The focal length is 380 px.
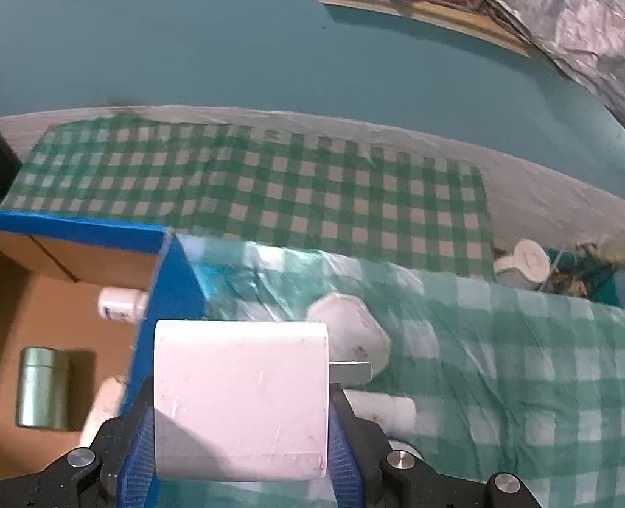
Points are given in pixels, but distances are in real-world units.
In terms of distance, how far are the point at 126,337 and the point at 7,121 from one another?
1086 millimetres

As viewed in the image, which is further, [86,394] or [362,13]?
[362,13]

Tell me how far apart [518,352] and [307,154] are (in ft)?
2.055

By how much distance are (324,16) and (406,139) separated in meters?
0.335

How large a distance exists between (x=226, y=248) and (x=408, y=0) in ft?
1.682

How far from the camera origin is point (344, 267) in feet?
1.028

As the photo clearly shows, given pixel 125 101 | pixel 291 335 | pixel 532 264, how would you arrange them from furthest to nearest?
pixel 532 264, pixel 125 101, pixel 291 335

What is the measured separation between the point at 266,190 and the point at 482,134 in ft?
1.642

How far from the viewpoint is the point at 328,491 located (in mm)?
229

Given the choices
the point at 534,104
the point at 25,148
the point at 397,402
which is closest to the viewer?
the point at 397,402

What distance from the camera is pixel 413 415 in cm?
23.5

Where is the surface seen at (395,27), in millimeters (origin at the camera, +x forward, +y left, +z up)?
(584, -167, 409)

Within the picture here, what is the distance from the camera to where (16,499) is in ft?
0.160

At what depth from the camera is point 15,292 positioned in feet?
0.908

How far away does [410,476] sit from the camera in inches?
2.79

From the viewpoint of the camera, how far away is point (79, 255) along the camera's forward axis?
235 millimetres

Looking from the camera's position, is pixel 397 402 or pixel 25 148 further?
pixel 25 148

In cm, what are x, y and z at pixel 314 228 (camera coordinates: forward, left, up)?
(73.7, -0.4, 4.9)

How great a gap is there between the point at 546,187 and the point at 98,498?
1.051 metres

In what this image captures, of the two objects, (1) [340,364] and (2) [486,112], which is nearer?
(1) [340,364]

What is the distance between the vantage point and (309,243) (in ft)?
2.365

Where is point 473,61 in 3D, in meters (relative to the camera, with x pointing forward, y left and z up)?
(0.607, -0.321, 0.368)

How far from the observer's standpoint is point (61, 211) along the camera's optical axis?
735mm
